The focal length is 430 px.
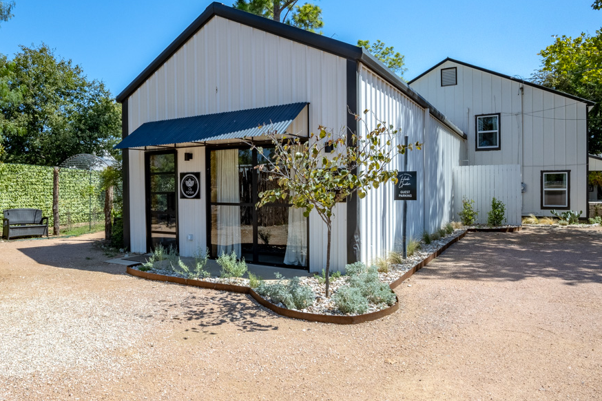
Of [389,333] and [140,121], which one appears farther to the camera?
[140,121]

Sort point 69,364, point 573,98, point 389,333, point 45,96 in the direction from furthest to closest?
point 45,96, point 573,98, point 389,333, point 69,364

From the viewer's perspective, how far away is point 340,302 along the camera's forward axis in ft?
17.2

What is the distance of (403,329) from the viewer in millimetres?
4932

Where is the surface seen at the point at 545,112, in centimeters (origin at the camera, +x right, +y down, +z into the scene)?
(906, -332, 1703)

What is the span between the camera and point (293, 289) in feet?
18.4

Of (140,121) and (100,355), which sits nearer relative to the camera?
(100,355)

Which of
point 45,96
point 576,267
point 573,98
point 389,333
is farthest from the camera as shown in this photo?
point 45,96

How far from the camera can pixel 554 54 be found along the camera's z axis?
15.8 m

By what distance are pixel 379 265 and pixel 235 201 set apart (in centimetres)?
288

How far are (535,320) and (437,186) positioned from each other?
24.5 feet

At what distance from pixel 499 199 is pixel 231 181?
10.4 m

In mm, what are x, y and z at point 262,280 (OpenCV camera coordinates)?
(-622, 1255, 6686)

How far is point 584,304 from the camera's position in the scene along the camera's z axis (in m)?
6.01

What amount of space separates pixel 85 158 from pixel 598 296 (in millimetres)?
19750

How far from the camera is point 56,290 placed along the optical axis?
20.5ft

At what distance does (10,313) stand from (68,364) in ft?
6.95

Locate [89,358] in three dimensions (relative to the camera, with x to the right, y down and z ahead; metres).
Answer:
(-1.97, 1.47, 3.82)

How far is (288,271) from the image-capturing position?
754 centimetres

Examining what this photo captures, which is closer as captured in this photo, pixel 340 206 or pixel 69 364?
pixel 69 364

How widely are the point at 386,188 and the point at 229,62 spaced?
3889 mm

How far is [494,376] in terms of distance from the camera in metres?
3.79

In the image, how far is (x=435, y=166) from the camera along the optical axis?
39.8ft
